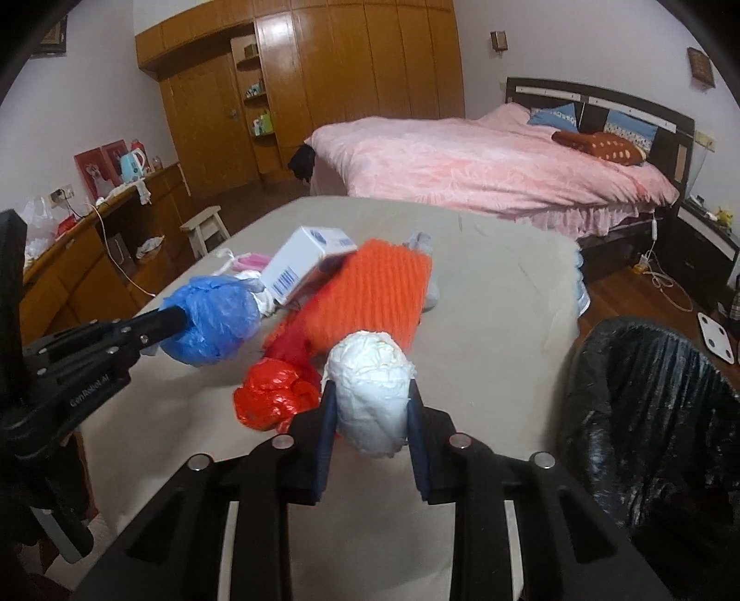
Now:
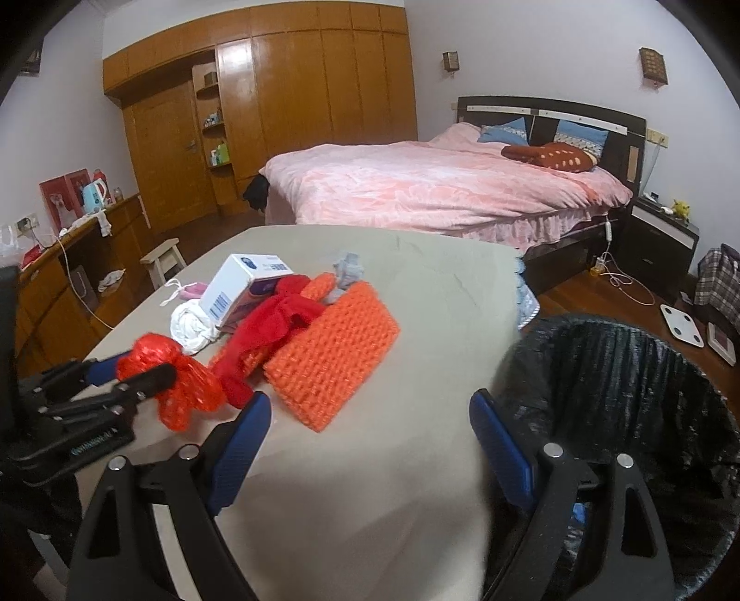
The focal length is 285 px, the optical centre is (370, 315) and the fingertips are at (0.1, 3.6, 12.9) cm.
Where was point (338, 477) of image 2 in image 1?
[405, 472]
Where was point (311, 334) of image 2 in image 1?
[383, 316]
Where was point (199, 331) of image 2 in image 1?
[254, 305]
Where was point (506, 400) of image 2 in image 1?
[574, 402]
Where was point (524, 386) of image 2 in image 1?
[591, 390]
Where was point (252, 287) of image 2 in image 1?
[323, 264]
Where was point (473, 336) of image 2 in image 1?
[538, 329]
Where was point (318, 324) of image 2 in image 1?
[391, 306]
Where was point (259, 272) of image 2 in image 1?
[329, 247]
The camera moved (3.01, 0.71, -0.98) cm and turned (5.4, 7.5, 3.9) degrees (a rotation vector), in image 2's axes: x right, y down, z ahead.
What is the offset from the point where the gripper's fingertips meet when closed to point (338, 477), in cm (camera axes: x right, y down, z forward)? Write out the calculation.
Same point in image 1: (405, 472)
Lens distortion: too large to triangulate
Depth ≈ 16.7 cm
Right of the camera ≈ -2.2 cm
Down from the camera ≈ 10.8 cm
From the fingertips = (right, down, depth) − fingertips = (-2.2, 10.8, 16.7) − (0.1, 3.6, 12.9) = (-2.3, 7.2, 3.8) cm
Between the fingers? no
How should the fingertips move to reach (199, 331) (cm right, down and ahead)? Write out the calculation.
Same point in image 1: (254, 305)
Lens distortion: too large to triangulate
Depth ≈ 27.5 cm
Right of the camera ≈ -19.1 cm
Down from the camera ≈ 1.8 cm
From the fingertips = (right, down, depth) − fingertips = (-19.1, 1.8, 27.5) − (0.1, 3.6, 12.9) = (-19.2, -1.8, 14.6) cm
Between the fingers? no
